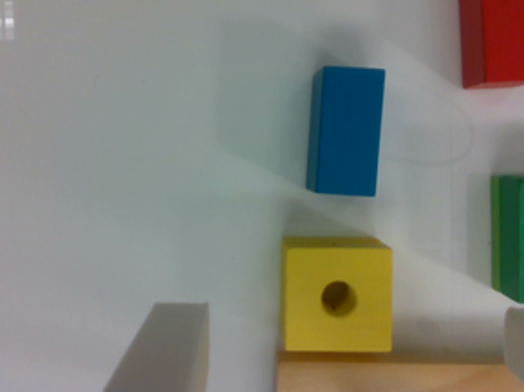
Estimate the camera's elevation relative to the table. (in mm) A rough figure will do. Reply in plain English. It's 289 mm up.
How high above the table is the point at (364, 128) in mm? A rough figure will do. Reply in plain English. Its height is 27 mm.
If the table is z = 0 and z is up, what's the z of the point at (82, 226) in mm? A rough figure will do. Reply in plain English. Its height is 0 mm.
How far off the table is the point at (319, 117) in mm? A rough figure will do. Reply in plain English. Its height is 24 mm.
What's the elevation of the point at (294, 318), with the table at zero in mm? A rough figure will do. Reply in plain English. Its height is 29 mm.
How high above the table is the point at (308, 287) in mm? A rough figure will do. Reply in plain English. It's 29 mm up.
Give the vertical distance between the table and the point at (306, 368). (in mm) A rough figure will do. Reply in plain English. Its height is 18 mm.
